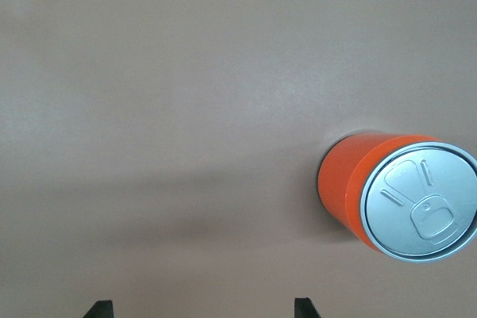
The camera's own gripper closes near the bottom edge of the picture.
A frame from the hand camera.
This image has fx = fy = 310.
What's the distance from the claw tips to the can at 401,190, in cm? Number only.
34.9
